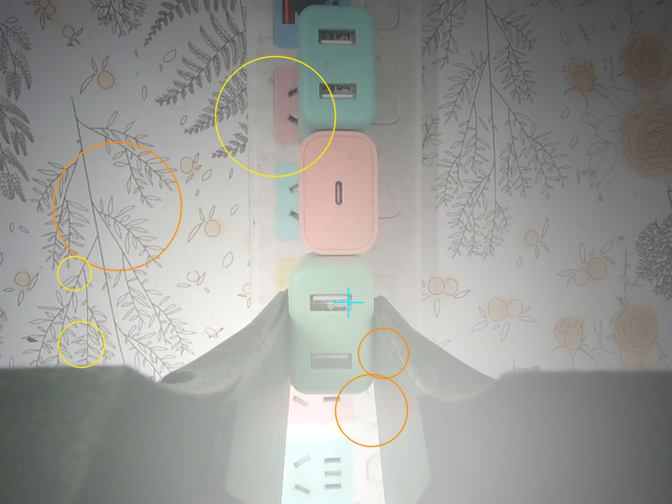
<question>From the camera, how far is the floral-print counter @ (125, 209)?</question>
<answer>20.6 centimeters</answer>
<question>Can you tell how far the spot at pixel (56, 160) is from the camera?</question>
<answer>20.2 centimeters</answer>
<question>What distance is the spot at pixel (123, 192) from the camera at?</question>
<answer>20.6 centimeters</answer>
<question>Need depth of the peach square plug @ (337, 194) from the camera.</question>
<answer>13.8 centimeters</answer>
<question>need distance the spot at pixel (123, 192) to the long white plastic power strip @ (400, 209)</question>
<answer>13.7 centimeters</answer>
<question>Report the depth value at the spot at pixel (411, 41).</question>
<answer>18.3 centimeters</answer>
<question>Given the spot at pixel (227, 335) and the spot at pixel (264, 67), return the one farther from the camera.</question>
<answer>the spot at pixel (227, 335)</answer>
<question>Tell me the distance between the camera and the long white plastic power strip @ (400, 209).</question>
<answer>18.6 centimeters</answer>
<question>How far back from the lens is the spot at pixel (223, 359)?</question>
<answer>8.6 centimeters</answer>
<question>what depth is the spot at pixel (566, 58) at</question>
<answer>22.0 centimeters</answer>
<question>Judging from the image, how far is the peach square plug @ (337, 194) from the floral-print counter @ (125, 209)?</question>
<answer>12.6 centimeters</answer>
